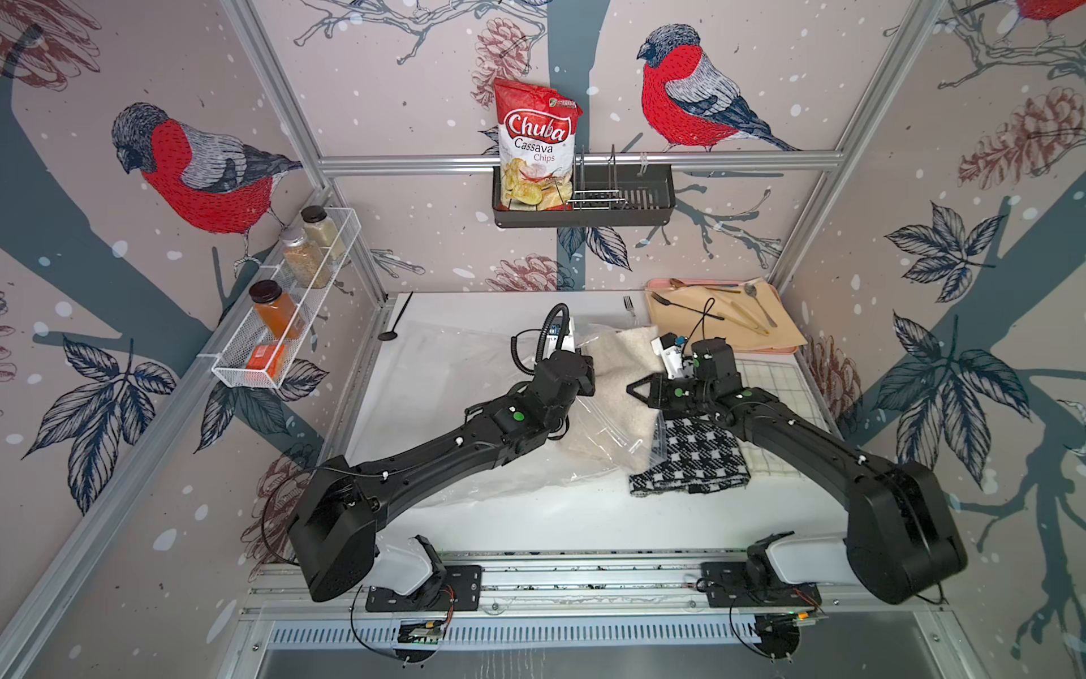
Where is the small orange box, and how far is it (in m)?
(265, 357), 0.684 m
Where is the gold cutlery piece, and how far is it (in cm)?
(740, 310), 118.5 cm
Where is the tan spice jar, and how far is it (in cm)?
(306, 262), 76.6 cm
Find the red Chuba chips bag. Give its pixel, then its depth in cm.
(536, 123), 79.5 cm
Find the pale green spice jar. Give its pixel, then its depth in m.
(319, 227), 0.819 m
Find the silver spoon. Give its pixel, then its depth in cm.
(751, 289), 121.8 cm
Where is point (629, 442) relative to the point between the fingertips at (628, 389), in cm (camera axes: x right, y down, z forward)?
-1.5, 8.4, -9.7
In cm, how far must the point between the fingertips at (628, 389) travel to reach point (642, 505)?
24.0
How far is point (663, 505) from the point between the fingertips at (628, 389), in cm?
24.7
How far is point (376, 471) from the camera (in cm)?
45.2
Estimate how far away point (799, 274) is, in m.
1.182
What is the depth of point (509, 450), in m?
0.547
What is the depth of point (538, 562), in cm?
79.1
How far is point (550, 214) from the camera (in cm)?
92.3
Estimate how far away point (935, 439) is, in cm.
74.9
